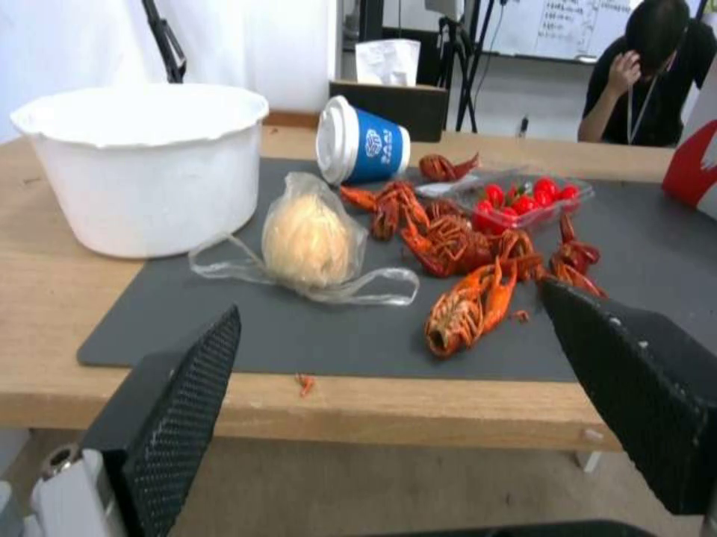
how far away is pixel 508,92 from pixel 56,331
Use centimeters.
289.7
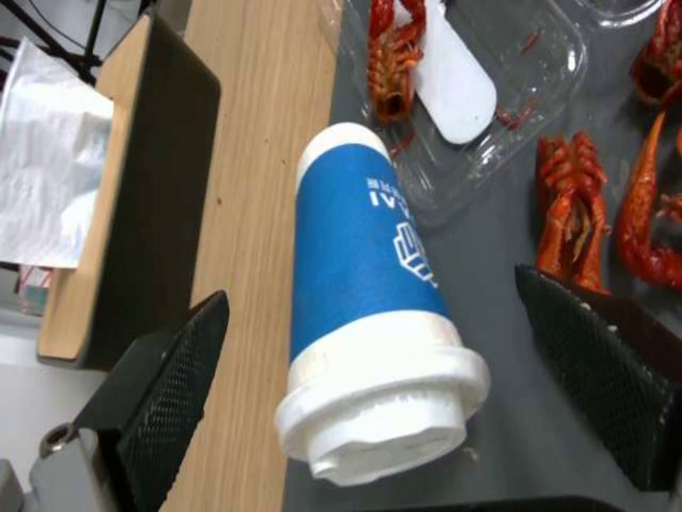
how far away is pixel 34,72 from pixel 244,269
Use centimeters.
20.5
